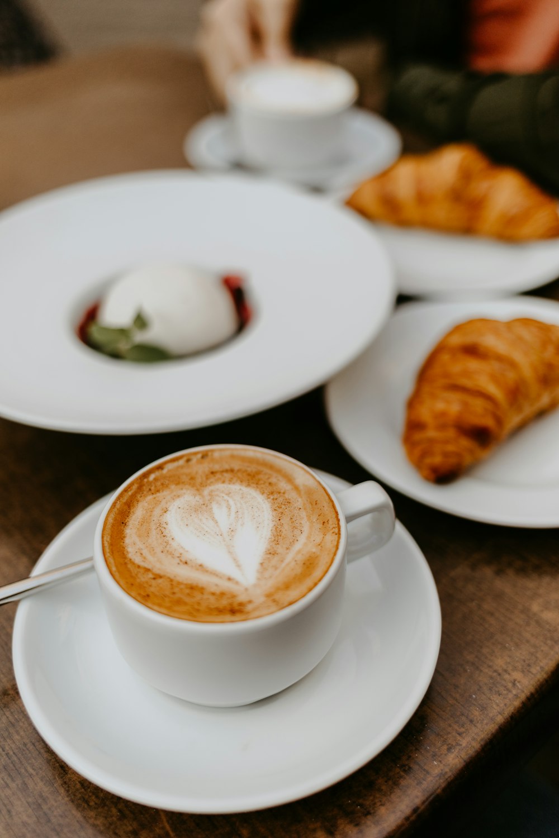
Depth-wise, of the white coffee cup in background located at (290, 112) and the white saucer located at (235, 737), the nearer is the white saucer.
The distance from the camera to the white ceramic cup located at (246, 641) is 33.3 cm.
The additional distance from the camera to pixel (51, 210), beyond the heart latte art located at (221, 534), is 26.2 cm.
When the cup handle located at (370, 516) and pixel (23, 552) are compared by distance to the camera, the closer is the cup handle located at (370, 516).
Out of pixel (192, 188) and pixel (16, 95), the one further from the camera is pixel (16, 95).
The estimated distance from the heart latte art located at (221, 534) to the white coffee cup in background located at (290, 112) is 46.9 cm.
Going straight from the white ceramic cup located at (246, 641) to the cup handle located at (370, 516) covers 8.0 cm.
